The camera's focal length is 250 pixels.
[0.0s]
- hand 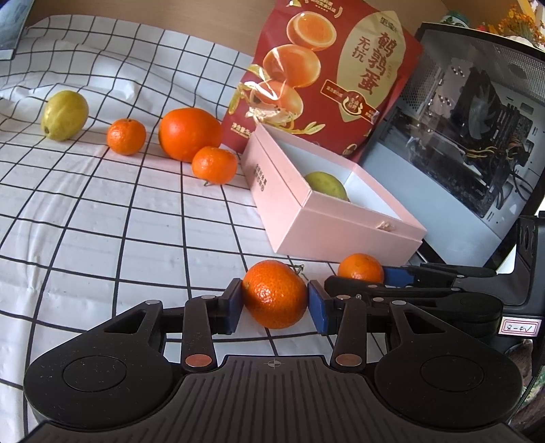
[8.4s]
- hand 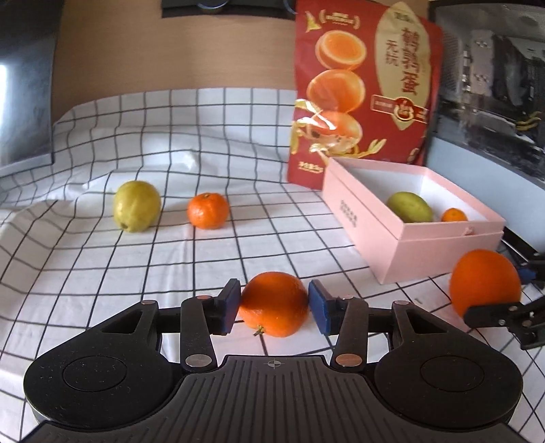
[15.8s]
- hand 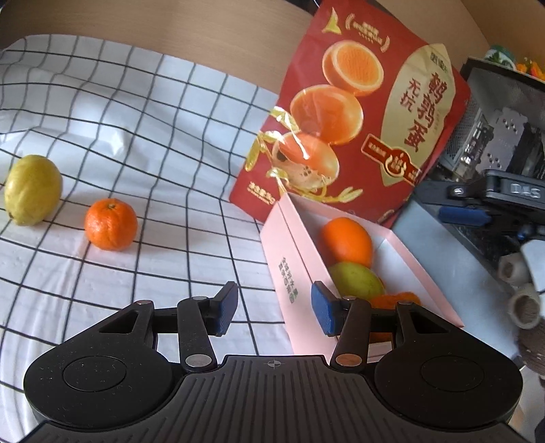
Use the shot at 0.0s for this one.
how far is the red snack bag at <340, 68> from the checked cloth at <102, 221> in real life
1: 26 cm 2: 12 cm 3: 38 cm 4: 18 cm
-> 3: 38 cm
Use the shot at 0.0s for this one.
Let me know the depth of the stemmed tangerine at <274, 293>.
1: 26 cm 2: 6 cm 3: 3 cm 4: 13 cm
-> 4: 13 cm
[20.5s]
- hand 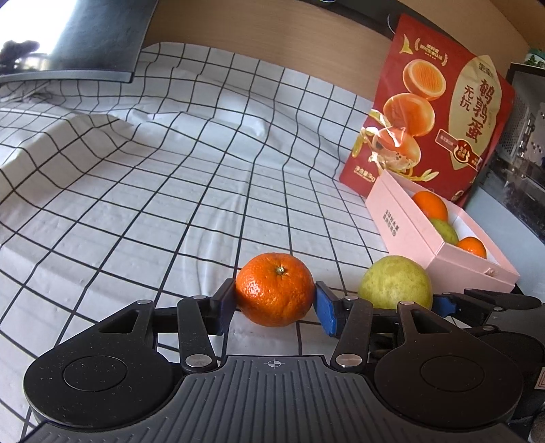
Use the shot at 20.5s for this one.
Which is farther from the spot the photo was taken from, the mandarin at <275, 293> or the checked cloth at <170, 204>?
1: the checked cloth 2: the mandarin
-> 1: the checked cloth
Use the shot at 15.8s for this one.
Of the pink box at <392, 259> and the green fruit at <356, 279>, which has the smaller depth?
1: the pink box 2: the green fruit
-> 2: the green fruit
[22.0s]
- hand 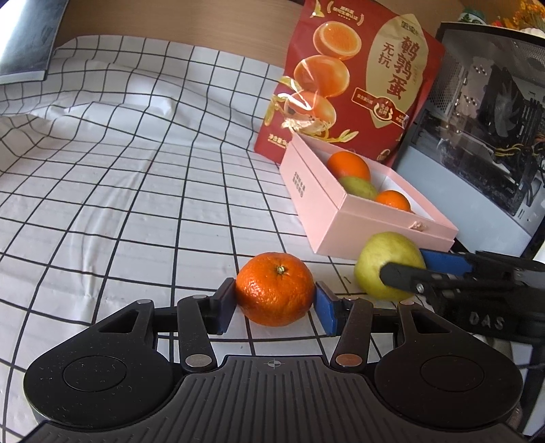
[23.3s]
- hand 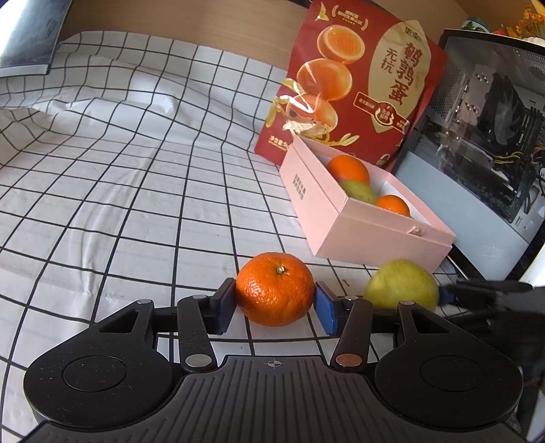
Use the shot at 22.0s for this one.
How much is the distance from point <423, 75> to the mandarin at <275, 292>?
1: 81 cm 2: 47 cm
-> 2: 47 cm
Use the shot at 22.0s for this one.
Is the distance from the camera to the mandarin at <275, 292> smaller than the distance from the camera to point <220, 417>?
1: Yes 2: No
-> 2: No
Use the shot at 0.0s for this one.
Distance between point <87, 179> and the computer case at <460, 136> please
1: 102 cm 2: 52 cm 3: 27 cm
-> 2: 52 cm
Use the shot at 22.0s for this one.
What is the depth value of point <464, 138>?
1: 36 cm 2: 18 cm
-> 1: 36 cm
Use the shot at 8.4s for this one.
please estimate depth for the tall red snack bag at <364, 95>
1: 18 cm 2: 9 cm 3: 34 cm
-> 3: 34 cm
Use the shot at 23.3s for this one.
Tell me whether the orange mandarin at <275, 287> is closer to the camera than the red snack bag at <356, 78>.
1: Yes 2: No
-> 1: Yes
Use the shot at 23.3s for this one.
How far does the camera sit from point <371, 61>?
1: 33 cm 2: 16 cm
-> 1: 33 cm
